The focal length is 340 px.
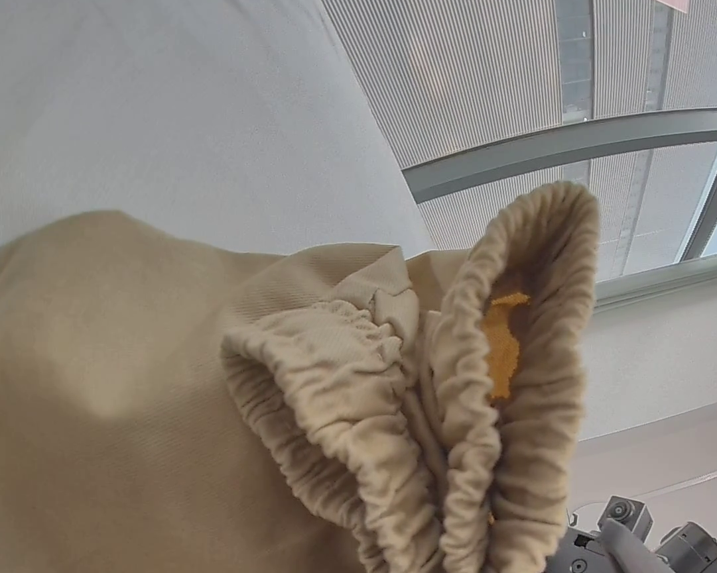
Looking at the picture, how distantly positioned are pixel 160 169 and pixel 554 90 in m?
1.362

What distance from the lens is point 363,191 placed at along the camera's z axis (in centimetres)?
71.0

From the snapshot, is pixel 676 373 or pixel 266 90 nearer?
pixel 266 90

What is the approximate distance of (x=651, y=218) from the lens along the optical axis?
4.647ft

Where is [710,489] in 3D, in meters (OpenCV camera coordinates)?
(2.409, 1.327, 1.278)

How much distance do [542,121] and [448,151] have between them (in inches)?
15.47

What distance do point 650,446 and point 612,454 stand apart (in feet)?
0.984

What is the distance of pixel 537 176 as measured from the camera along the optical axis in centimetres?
129.3

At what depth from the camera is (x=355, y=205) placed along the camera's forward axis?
637mm

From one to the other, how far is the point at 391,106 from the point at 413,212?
0.396 meters

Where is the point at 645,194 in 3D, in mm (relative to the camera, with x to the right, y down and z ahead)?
(1335, -531, 1303)

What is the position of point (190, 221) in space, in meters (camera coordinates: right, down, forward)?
(-0.124, -0.050, 0.254)

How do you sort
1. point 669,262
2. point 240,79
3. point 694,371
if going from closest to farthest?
point 240,79
point 694,371
point 669,262

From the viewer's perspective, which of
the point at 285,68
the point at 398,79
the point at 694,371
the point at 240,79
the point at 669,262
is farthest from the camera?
the point at 669,262

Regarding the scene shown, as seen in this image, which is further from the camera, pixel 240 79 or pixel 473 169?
pixel 473 169

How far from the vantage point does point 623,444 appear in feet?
5.266

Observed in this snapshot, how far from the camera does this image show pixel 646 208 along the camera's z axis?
1.373 m

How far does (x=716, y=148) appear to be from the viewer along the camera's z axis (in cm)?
104.2

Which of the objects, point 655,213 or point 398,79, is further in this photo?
point 655,213

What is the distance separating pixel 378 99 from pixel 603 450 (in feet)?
7.527

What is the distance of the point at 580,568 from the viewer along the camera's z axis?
0.131 meters

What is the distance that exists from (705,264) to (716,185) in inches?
21.37

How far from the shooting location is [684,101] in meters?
0.976
